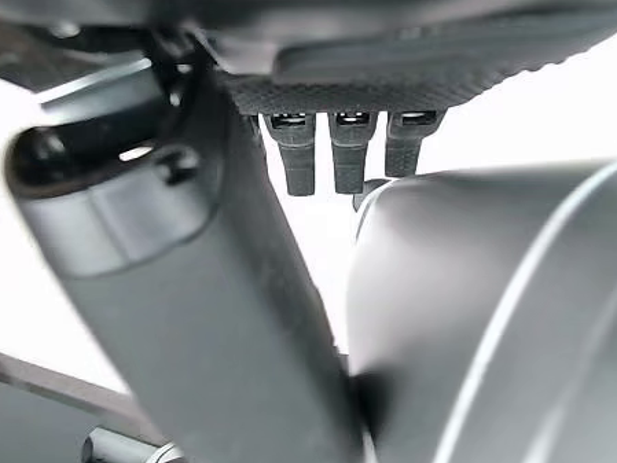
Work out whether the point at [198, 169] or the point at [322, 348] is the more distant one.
the point at [322, 348]

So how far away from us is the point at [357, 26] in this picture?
about 6.2 cm

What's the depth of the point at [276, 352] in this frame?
about 7.1 cm

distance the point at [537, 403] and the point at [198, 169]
about 6.1 cm

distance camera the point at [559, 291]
about 6.8 cm

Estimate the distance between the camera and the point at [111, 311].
about 6.0 cm

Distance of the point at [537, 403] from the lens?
about 6.3 cm

